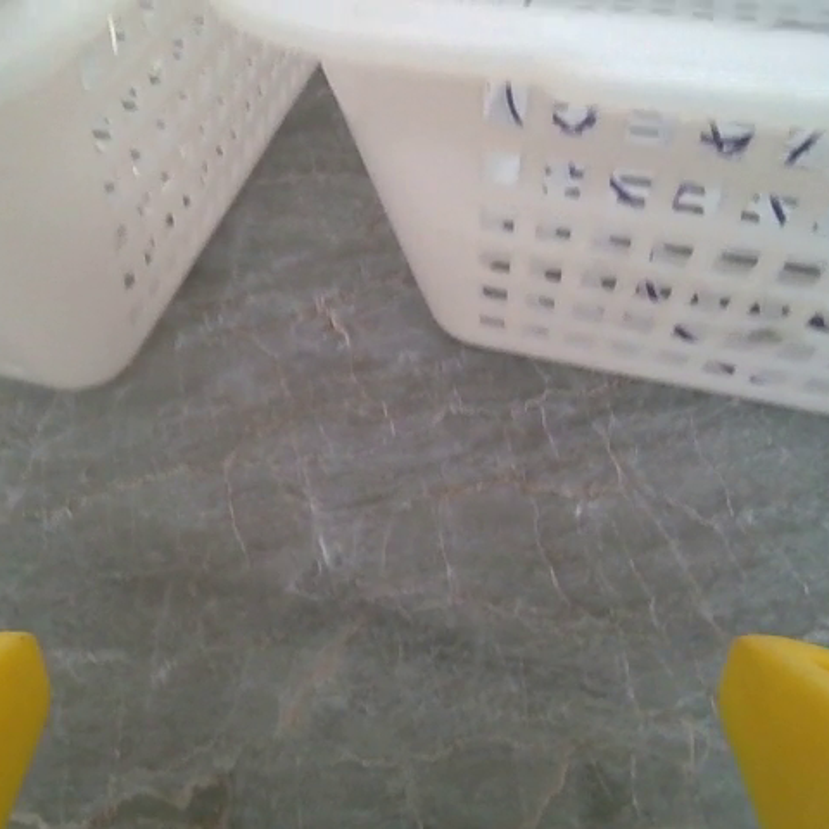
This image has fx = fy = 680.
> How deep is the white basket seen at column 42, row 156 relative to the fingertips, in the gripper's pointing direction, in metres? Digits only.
0.048
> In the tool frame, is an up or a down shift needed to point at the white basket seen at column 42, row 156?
up
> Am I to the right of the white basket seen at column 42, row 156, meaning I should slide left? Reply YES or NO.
YES
